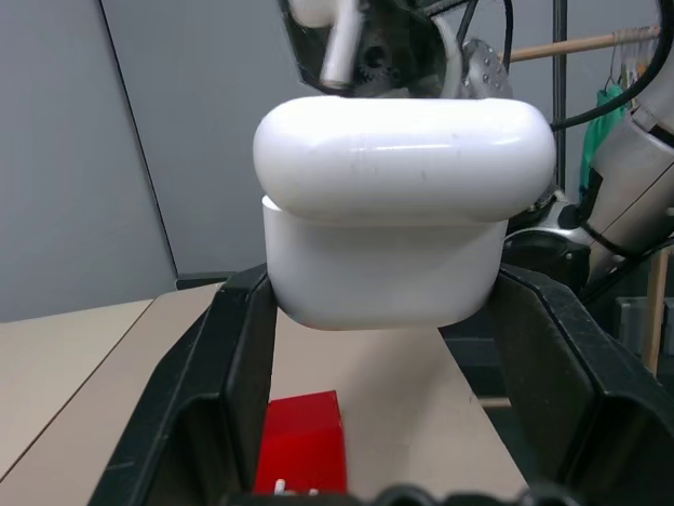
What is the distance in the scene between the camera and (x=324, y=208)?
68 millimetres

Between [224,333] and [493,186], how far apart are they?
0.158 feet

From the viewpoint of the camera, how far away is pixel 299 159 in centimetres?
6.5

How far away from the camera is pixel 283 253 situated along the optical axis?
0.273ft

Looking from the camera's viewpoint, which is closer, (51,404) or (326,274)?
(326,274)

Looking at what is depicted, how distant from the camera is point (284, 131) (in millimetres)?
65

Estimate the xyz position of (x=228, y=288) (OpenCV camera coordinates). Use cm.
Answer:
(-2.1, 0.7, 8.3)

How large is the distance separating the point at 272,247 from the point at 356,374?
31.9cm

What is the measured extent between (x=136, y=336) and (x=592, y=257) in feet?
1.651

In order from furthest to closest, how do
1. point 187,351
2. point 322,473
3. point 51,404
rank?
point 51,404 > point 322,473 > point 187,351

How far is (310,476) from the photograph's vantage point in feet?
0.909

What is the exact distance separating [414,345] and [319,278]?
0.342m

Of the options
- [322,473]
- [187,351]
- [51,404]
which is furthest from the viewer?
[51,404]

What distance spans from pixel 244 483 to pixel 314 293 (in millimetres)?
35

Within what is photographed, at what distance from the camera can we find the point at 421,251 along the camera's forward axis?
8.1cm

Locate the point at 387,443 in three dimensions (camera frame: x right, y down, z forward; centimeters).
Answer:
(3.5, 13.5, 29.9)

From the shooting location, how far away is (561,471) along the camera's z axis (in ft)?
0.213

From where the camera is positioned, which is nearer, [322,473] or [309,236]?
[309,236]

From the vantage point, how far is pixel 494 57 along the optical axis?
262 millimetres

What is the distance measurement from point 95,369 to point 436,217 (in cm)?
50.6

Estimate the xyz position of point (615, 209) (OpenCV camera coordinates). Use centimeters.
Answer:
(19.8, -3.1, 30.1)

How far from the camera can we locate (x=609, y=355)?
0.061 m

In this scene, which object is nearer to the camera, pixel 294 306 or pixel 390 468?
pixel 294 306
